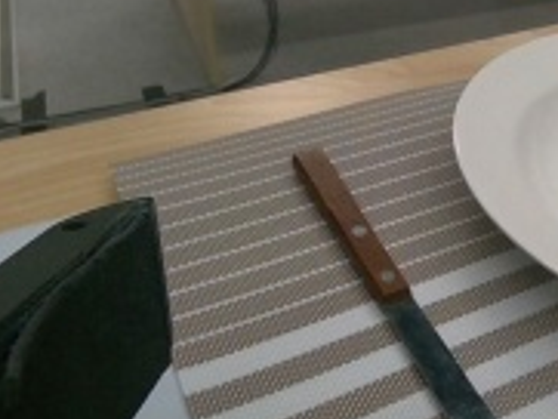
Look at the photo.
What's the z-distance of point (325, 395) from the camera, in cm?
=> ~23.9 centimetres.
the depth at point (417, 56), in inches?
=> ~17.6 inches.
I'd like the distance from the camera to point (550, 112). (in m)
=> ~0.320 metres.
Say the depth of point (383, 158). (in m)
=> ~0.335 metres.
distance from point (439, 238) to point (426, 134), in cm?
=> ~7.9 centimetres.
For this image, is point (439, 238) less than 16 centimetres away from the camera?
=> No.
